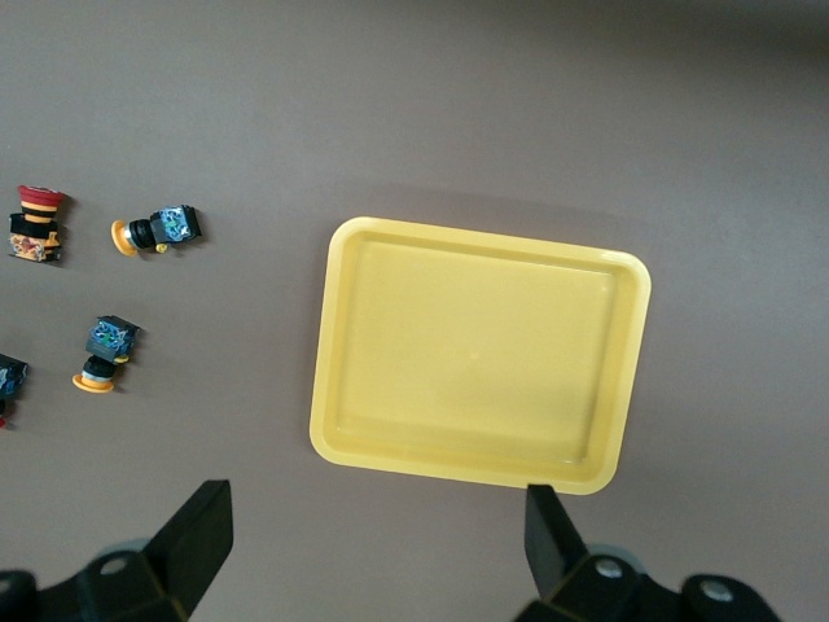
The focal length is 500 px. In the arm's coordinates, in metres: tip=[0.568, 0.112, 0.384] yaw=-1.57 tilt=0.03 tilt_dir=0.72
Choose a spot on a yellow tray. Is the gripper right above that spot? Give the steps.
Yellow tray: at (479, 239)
Going straight down, the gripper lands at: (411, 334)
Gap right in the image: about 0.072 m
Gap up in the image: about 0.101 m
Image right, in the arm's axes = (cos(yaw), sin(yaw)) = (cos(-1.57), sin(-1.57)) = (0.001, -1.000)
Image up, in the arm's axes = (-sin(yaw), cos(yaw)) = (1.000, 0.001)
Move = gap right * image right + gap up * image up = 0.072 * (0.001, -1.000) + 0.101 * (1.000, 0.001) = (0.101, -0.072) m
Goal = tip + move = (0.568, 0.112) + (0.101, -0.072) = (0.669, 0.040) m
Distance to move = sqrt(0.101^2 + (-0.072)^2) = 0.124 m
Lined up (within 0.02 m)? 0.124 >= 0.02, so no
